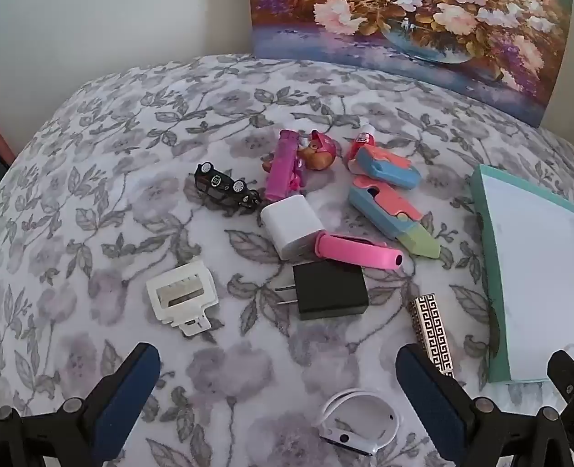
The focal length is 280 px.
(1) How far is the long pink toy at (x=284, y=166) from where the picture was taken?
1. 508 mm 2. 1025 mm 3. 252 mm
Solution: 3
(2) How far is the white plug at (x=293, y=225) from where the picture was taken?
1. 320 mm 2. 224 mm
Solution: 2
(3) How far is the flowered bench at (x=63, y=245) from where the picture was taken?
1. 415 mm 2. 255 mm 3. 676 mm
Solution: 2
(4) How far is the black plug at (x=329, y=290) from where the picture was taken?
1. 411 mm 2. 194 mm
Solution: 2
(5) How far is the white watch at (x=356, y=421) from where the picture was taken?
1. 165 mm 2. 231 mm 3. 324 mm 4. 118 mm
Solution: 1
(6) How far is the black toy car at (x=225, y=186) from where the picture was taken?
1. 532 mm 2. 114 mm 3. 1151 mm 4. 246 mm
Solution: 4
